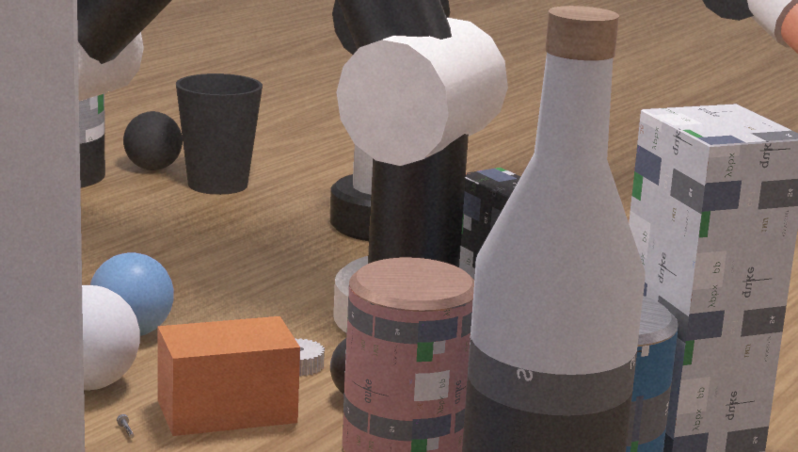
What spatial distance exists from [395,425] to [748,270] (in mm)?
213

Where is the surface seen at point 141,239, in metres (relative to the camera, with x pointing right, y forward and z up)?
(-0.204, 1.235, -0.011)

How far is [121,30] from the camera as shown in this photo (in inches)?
44.66

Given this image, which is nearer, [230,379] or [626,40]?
[230,379]

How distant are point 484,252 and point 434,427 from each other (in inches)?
8.35

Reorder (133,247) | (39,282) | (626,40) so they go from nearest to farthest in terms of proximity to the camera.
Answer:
(39,282) → (133,247) → (626,40)

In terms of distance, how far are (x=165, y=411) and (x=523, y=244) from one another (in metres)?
0.35

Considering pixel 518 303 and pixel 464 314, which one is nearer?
pixel 518 303

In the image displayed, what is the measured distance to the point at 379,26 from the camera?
1.01m

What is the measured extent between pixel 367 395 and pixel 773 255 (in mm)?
238

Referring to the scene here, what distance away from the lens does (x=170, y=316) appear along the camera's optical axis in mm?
1093

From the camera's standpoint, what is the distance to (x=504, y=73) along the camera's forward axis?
3.484 ft

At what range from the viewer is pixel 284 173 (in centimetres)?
141.5

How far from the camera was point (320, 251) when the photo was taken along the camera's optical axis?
123.0 centimetres

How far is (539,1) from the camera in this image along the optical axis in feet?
7.34

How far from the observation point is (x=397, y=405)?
0.87 m

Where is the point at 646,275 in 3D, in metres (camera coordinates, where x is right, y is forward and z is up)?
(0.141, 0.888, -0.028)

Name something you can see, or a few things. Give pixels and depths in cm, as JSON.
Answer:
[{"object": "block", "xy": [228, 375], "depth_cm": 92.3}, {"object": "cup", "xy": [218, 130], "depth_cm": 132.2}]
